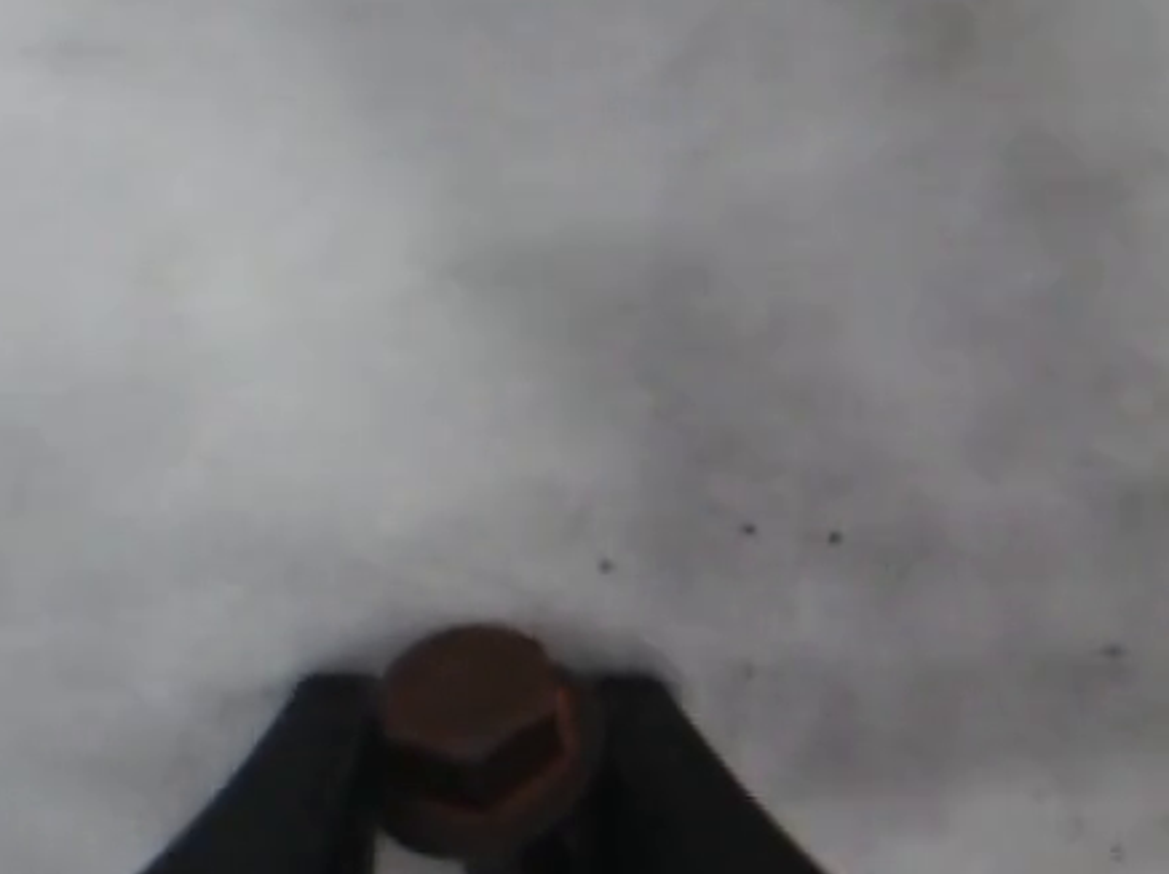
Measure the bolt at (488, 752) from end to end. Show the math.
Actual size ≈ 1.8 cm
Edges: (488, 626), (488, 853)
Size in pixels = 853 - 626 = 227 px
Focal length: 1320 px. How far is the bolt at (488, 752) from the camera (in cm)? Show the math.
Depth = focal length × actual size / size in pixels = 1320 × 1.8 / 227 = 10.5 cm
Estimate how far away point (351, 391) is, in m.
0.100
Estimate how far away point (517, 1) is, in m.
0.086
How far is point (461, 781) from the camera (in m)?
0.101
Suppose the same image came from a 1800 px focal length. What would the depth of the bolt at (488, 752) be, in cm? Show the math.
Depth = focal length × actual size / size in pixels = 1800 × 1.8 / 227 = 14.3 cm
